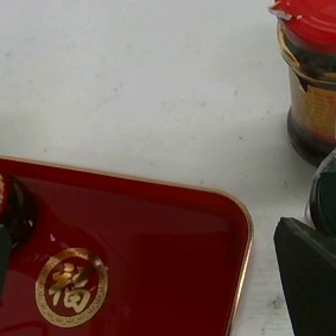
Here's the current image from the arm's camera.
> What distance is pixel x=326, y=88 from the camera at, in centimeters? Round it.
About 23 cm
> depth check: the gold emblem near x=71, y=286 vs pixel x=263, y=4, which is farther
Pixel x=263, y=4
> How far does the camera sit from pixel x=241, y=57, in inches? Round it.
About 15 in
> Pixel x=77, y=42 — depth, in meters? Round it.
About 0.44 m
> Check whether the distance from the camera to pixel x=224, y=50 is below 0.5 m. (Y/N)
Y
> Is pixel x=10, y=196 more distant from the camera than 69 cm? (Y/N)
N
